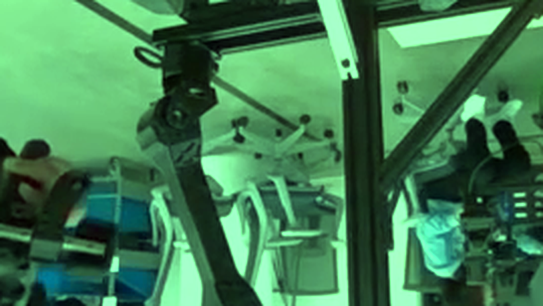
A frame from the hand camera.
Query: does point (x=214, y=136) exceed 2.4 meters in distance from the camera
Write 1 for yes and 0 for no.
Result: 1
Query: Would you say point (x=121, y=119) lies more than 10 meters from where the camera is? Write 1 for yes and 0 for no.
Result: 0
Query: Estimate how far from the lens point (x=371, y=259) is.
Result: Around 0.67 meters.
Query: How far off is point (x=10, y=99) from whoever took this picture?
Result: 4.02 meters from the camera.
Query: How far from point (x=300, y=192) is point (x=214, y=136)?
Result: Around 0.70 meters, point to point.
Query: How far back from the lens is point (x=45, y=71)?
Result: It's 3.55 meters away.
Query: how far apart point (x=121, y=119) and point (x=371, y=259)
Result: approx 3.87 meters
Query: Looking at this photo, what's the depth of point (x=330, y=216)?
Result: 4.08 meters.
